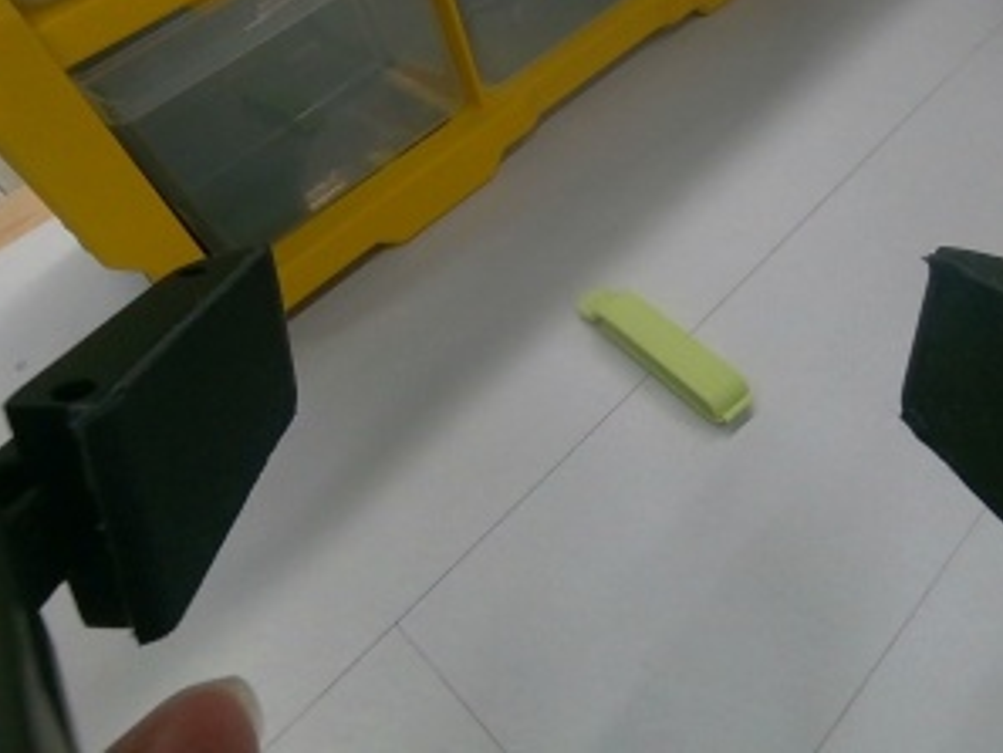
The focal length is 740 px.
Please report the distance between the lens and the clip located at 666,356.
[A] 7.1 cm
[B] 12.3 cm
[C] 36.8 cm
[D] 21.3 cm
[D]
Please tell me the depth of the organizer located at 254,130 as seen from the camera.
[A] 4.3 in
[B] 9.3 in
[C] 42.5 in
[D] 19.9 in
[B]
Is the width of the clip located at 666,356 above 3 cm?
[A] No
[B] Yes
[A]
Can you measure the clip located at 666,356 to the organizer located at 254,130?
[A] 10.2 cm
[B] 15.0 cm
[B]
